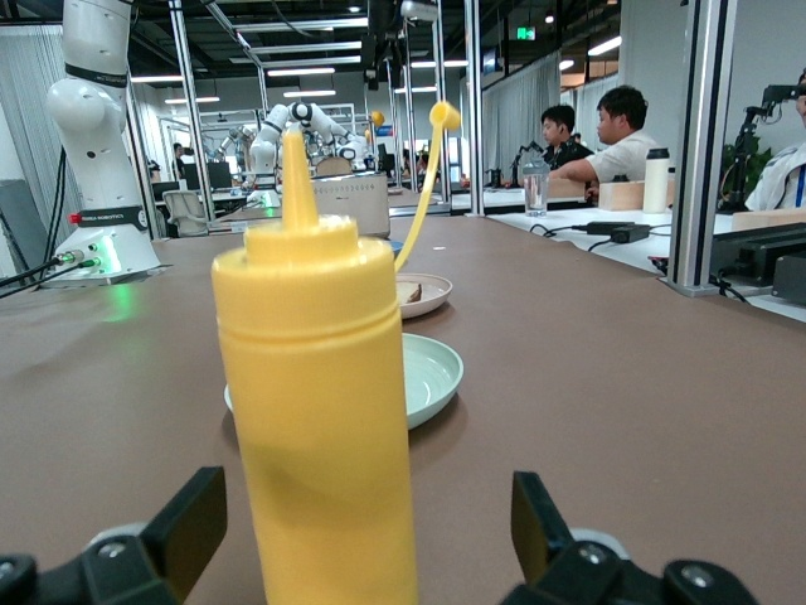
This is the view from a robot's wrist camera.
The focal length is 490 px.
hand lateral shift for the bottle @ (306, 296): Left by 1.8 cm.
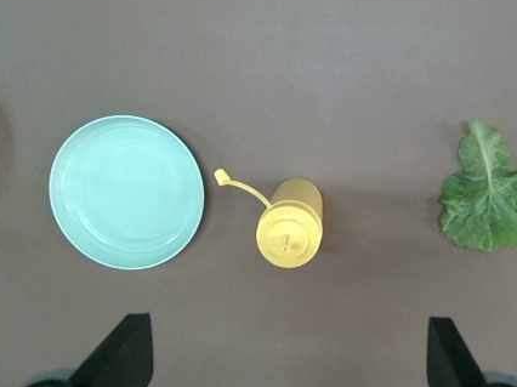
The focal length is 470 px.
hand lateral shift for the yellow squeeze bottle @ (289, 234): Left by 2.1 cm.
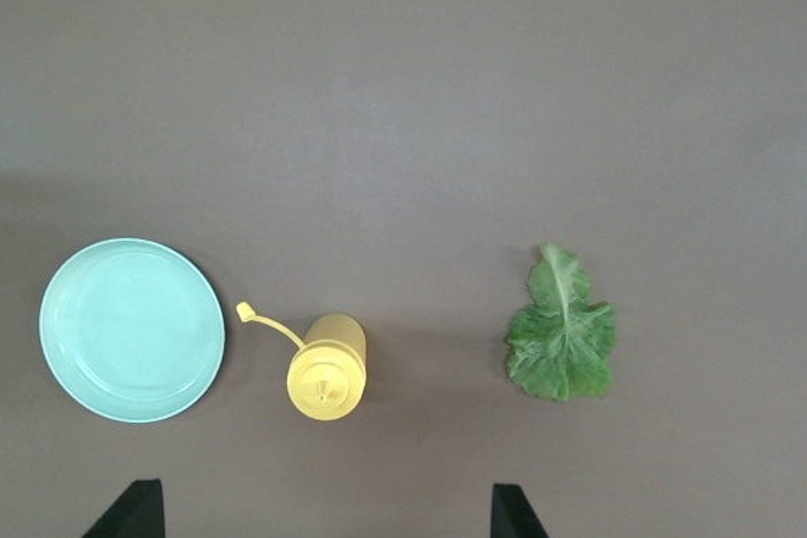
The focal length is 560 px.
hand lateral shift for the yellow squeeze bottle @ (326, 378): Left by 2.1 cm.
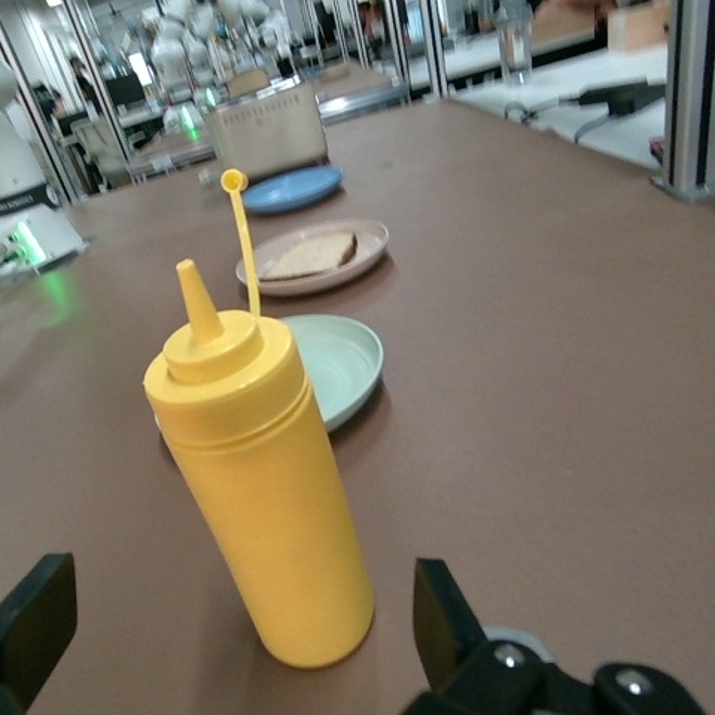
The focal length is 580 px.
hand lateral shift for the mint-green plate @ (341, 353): Right by 6.1 cm.
